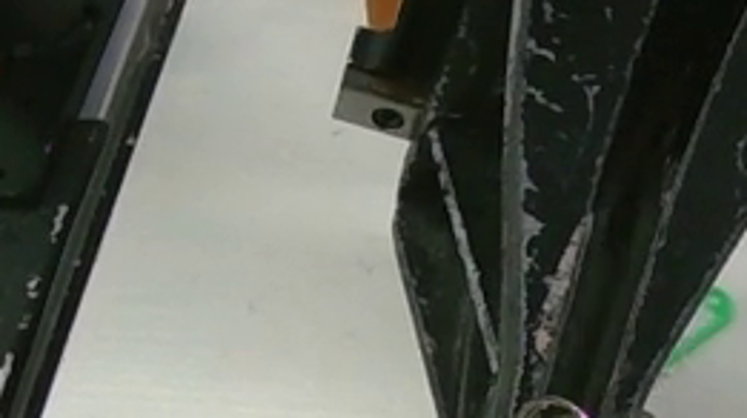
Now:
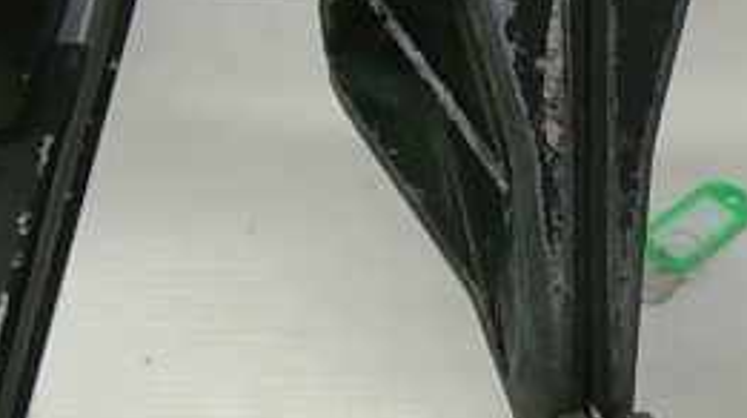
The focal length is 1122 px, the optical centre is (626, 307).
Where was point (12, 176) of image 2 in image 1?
[26, 241]
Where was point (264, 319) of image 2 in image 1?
[258, 391]
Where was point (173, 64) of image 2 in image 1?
[187, 144]
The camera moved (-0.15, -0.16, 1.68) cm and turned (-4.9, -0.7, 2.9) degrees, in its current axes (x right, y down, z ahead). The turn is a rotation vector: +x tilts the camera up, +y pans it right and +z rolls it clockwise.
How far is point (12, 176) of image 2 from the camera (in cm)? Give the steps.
In image 1: (26, 241)
Lens distortion: small
With the camera's turn undone = (26, 241) rotated by (4.9, 0.7, -2.9) degrees = (34, 175)
Disparity in x = 34 - 12 = 22 px
Pixels from centre = 34 - 626 = -592 px
Depth = (focal length * move right - pixels from centre * move ahead) / disparity = (1122 * (-0.15) - (-592) * 1.68) / 22 = (-168.3 - (-994.56)) / 22 = 826.26 / 22 = 37.6 cm
